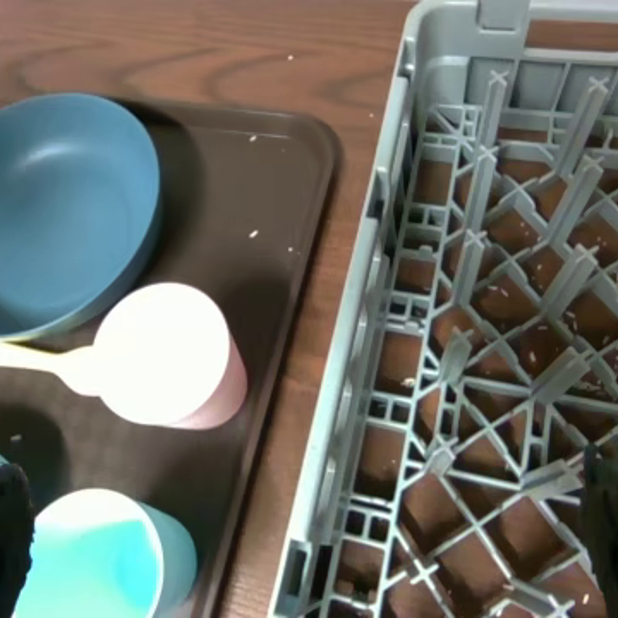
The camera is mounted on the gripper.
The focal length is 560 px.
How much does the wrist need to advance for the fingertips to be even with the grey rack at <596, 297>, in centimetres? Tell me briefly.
About 24.5 centimetres.
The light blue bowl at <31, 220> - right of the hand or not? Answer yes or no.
no
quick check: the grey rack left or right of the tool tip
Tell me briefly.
Right!
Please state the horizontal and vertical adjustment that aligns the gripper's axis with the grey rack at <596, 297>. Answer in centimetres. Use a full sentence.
It's 18.6 centimetres right and 6.7 centimetres down in the gripper's frame.
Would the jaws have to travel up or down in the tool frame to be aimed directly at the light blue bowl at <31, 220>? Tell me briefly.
Move down.
